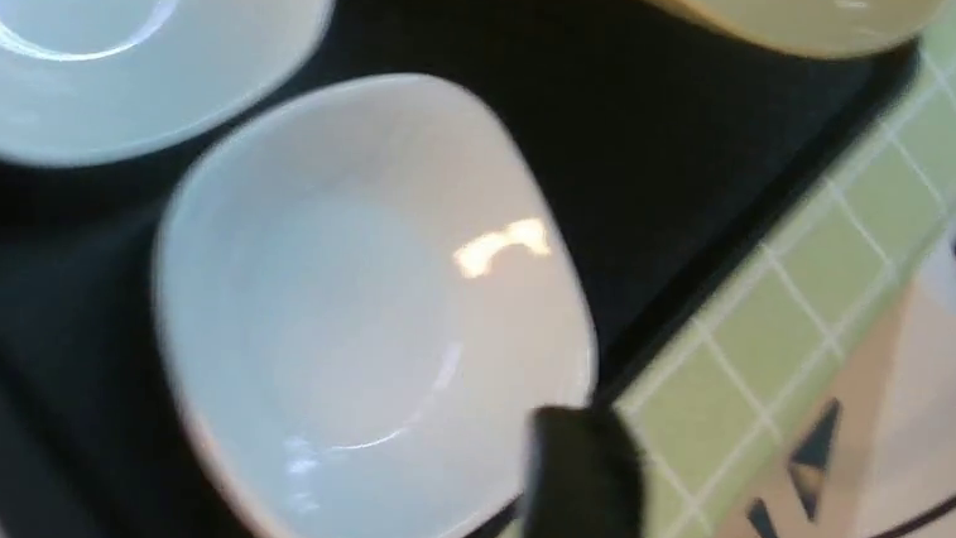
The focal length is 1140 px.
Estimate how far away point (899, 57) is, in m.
0.476
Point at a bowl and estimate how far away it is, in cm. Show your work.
Location: (374, 317)
Opposite edges: (267, 113), (469, 531)
Size in pixels = sqrt((469 - 267)^2 + (531 - 113)^2) = 464 px
Physical size: about 12.6 cm
Depth = focal length * physical size / size in pixels = 1140 * 12.6 / 464 = 31.0 cm
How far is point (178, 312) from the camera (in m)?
0.280
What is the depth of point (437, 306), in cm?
33.9
